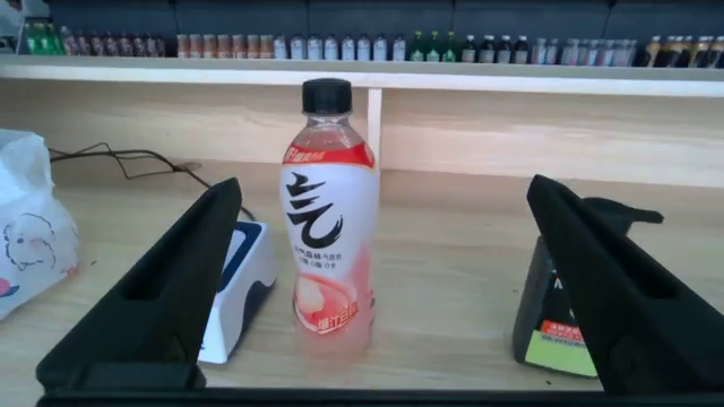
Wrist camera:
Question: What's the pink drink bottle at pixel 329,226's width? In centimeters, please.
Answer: Best guess: 6.0 cm.

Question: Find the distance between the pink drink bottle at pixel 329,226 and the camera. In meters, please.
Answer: Close to 0.230 m.

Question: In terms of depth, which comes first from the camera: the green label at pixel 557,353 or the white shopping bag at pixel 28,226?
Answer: Should be the green label.

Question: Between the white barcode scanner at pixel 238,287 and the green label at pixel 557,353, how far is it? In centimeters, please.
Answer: About 25.0 cm.

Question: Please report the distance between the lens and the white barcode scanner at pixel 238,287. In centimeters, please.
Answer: About 29.6 cm.

